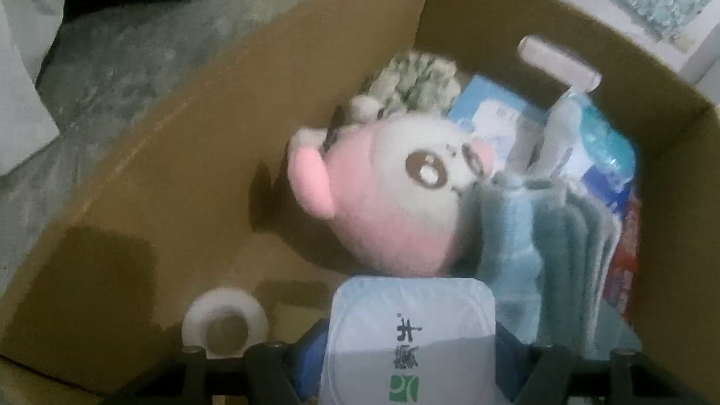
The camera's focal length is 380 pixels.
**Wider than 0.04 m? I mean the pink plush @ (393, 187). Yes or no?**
yes

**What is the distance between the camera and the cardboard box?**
0.143 m

